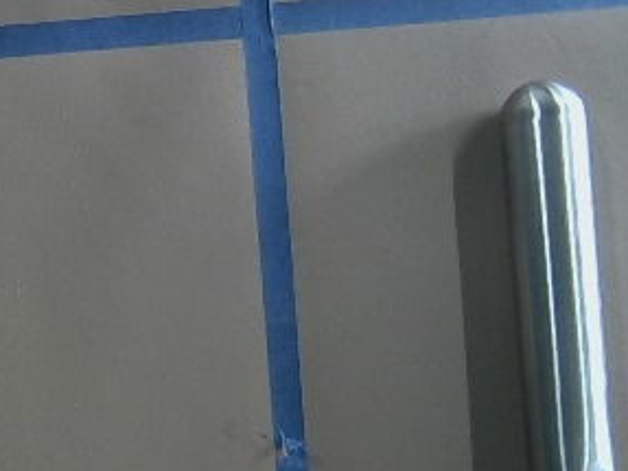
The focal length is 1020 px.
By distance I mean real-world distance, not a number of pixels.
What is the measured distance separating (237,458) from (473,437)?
0.245 feet

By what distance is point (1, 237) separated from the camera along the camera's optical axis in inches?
12.14

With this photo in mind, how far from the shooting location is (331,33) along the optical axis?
321 mm

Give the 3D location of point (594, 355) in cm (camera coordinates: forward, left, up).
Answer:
(31.5, -8.2, -3.6)

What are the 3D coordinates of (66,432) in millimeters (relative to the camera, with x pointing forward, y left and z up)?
(311, 77, -62)

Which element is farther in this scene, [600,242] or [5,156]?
[600,242]

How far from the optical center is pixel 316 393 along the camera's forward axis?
0.321m

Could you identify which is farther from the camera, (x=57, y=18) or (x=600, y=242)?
(x=600, y=242)

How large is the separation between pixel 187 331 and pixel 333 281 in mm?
49

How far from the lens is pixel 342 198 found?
12.67 inches

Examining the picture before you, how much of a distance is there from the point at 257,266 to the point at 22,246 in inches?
2.89

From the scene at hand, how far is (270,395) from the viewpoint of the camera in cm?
31.9

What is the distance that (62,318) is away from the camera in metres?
0.311

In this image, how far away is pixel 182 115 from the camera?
0.315 meters

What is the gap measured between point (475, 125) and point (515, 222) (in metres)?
0.033

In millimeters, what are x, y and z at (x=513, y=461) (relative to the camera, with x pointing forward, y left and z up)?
(329, -62, -71)

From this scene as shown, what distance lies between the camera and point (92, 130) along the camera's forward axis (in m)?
0.312

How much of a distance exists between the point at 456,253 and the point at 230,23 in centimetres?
10.0

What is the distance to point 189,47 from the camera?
0.315m

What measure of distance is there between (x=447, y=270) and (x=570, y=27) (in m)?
0.083
